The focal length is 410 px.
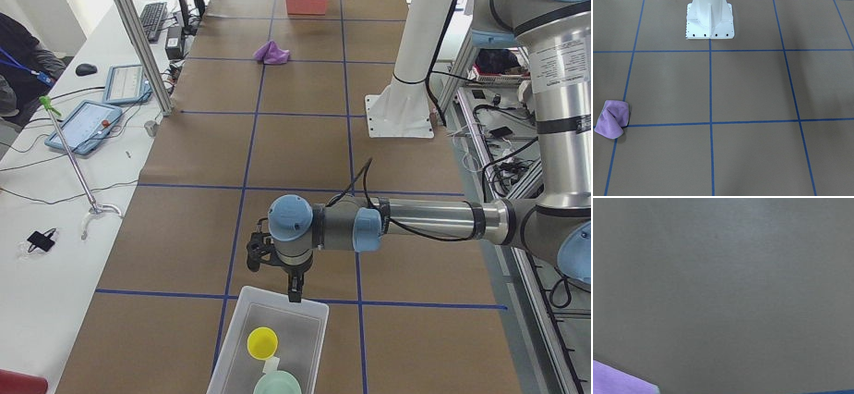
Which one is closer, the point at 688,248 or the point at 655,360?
the point at 655,360

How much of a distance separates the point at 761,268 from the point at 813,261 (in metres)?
0.05

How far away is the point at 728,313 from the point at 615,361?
11.9 centimetres

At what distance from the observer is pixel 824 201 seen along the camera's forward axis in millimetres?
418

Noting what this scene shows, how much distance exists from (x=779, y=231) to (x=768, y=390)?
15.6 centimetres

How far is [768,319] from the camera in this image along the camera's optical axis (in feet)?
1.28

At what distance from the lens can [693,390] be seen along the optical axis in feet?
1.24

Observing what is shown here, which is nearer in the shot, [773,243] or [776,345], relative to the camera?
[776,345]

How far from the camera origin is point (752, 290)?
15.72 inches

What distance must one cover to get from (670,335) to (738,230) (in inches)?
4.97

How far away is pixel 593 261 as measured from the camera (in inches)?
16.28

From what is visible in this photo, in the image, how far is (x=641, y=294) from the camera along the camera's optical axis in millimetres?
403

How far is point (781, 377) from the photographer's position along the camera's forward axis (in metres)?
0.38

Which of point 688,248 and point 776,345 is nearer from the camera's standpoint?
point 776,345

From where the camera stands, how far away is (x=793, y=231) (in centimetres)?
41.2

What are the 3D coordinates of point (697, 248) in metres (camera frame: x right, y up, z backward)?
(-0.026, 0.048, -0.412)

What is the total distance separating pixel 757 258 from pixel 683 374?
134 millimetres

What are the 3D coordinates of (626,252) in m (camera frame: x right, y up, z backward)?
(-0.099, 0.045, -0.414)

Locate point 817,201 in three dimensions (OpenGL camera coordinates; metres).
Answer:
(0.094, 0.094, -0.418)

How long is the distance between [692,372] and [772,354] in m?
0.08

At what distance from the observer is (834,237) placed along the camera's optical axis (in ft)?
1.34
